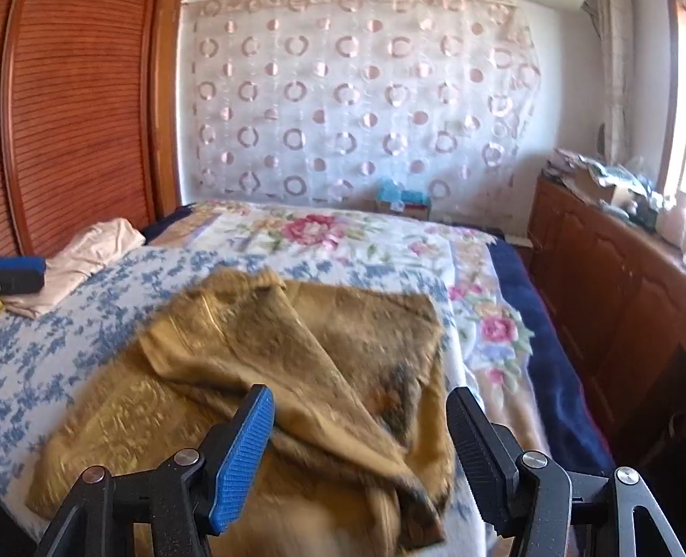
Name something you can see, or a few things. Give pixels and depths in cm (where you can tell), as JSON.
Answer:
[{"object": "wooden wardrobe", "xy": [76, 103]}, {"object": "circle-patterned curtain", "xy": [358, 98], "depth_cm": 188.1}]

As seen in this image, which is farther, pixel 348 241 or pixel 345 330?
pixel 348 241

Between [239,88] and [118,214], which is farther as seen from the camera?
[239,88]

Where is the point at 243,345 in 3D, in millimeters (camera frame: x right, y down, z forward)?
(-93, 61, 302)

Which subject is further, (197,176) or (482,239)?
(197,176)

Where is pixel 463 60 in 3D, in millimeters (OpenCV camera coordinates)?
(694, -1323, 1645)

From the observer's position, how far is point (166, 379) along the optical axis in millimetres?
253

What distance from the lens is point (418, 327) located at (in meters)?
0.34

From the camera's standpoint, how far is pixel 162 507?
52mm

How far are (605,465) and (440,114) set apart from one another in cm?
196.5

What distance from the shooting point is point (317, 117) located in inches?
77.52

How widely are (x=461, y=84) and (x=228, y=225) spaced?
1.55 metres

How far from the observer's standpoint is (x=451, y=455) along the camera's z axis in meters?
0.21

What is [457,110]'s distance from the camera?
179.9 cm

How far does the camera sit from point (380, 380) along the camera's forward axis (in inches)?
10.72

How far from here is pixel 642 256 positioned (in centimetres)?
89.8

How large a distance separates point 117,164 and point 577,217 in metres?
2.10

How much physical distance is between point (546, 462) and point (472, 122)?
7.023ft
